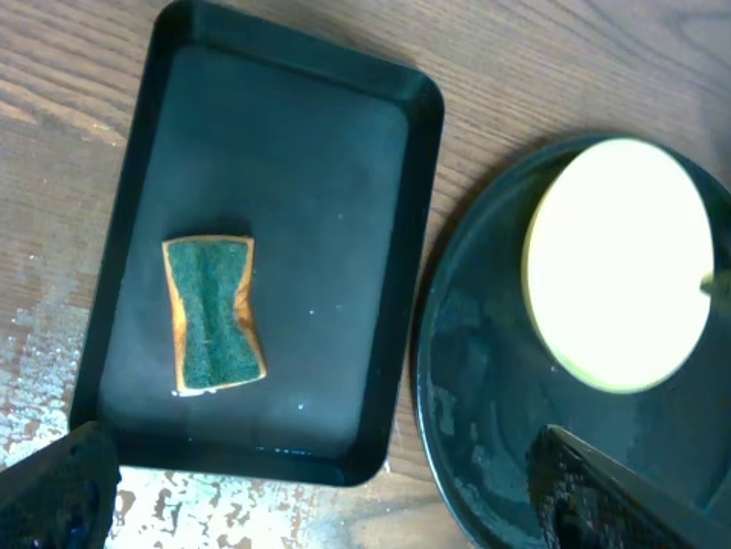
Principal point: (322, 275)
Can you work out the 3D position of the sponge relative to the camera? Please use x right, y down, z forward and give the numbers in m.
(-0.062, 0.052, 0.293)

